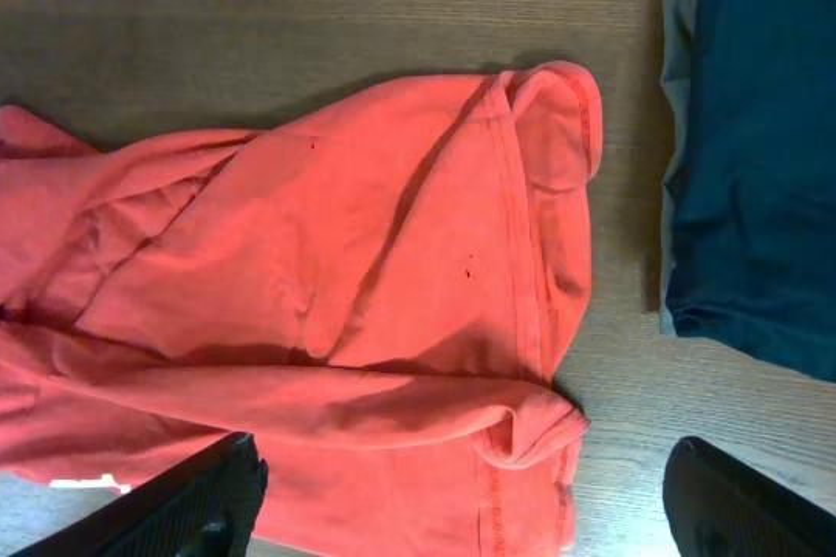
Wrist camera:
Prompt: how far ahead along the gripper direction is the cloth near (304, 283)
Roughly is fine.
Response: 224mm

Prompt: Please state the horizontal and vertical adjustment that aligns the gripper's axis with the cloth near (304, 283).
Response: left by 105mm; down by 69mm

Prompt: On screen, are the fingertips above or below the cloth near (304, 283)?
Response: below

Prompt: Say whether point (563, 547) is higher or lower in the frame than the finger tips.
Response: lower

